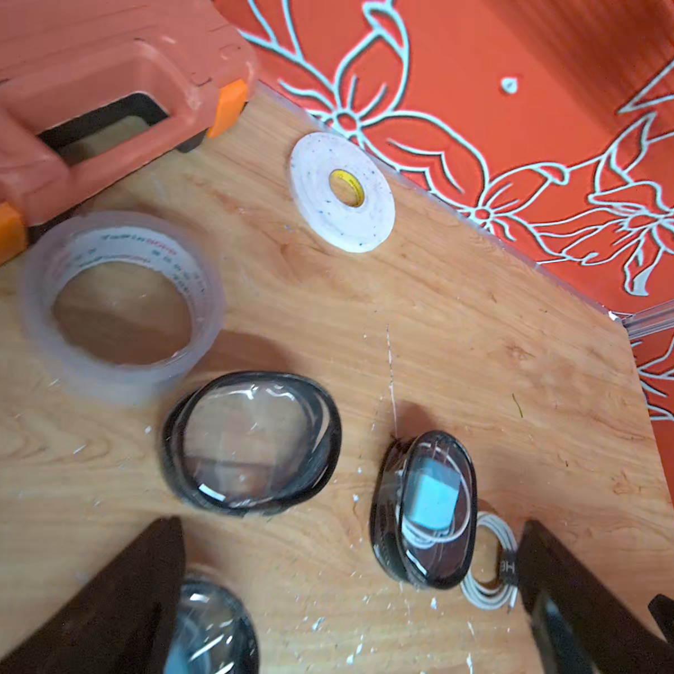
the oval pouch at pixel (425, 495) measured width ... 8.5 centimeters
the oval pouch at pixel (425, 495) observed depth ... 28.6 centimeters
